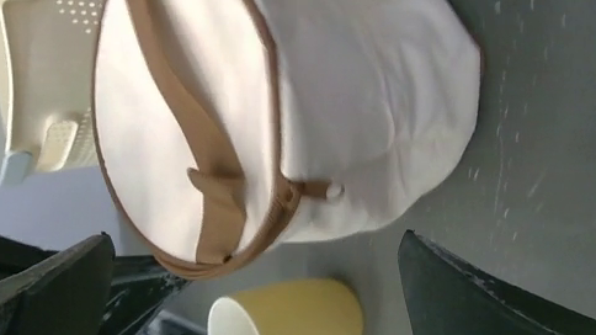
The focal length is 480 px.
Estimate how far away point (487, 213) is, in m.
0.285
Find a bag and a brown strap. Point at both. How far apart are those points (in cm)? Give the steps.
Bag: pixel (286, 95), depth ~ 17.8 cm
Brown strap: pixel (217, 177), depth ~ 20.0 cm
Gap across the image ~ 4.1 cm
Depth gap = 20.0 - 17.8 = 2.2 cm
Straight-line distance = sqrt(gap across the image**2 + depth gap**2) = sqrt(4.1**2 + 2.2**2) = 4.7 cm
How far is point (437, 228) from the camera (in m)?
0.315
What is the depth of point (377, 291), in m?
0.366
